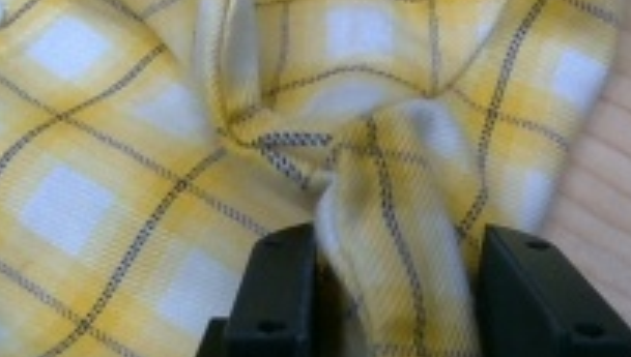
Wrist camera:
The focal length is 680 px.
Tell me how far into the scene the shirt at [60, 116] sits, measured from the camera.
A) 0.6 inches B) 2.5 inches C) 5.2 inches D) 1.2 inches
C) 5.2 inches
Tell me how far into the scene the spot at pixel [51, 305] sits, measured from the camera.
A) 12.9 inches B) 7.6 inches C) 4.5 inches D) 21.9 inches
C) 4.5 inches
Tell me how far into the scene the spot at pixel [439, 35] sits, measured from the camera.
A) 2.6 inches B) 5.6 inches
B) 5.6 inches
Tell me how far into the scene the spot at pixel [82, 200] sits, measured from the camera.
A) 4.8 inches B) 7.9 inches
A) 4.8 inches
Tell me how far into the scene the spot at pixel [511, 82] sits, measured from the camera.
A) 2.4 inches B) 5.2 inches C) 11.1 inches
B) 5.2 inches
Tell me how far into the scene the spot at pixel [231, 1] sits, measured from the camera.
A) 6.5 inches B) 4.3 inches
B) 4.3 inches
